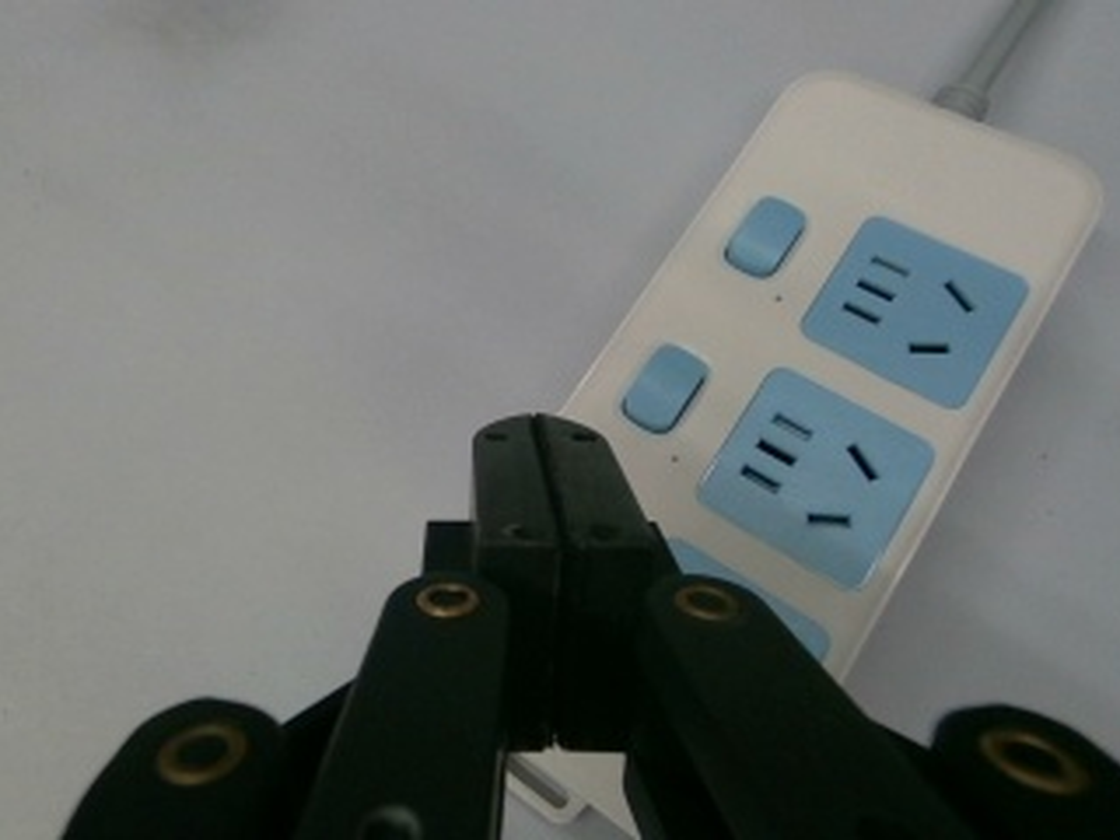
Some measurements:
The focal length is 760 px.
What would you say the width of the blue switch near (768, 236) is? The blue switch near (768, 236) has a width of 1.2 cm.
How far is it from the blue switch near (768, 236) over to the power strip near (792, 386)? The direct distance between the blue switch near (768, 236) and the power strip near (792, 386) works out to 3.4 cm.
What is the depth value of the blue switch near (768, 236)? The camera sees the blue switch near (768, 236) at a depth of 16.0 cm.
